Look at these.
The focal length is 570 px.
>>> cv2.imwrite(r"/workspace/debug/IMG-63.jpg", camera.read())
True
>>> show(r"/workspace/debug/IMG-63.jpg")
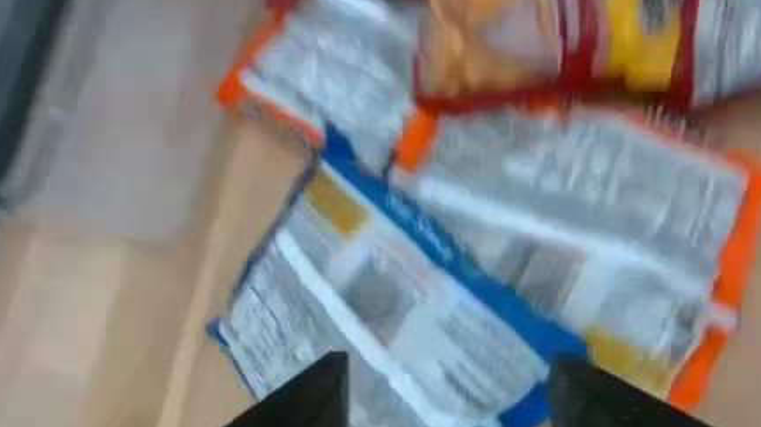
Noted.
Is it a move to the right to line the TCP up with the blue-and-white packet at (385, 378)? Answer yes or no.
No.
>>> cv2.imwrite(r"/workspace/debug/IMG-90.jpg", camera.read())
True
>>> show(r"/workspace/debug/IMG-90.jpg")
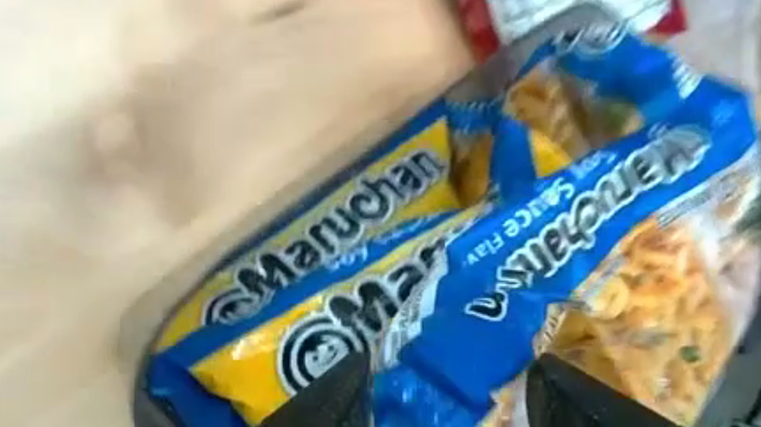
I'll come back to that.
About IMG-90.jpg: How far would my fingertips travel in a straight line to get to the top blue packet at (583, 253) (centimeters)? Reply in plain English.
Looks like 4.9 cm.
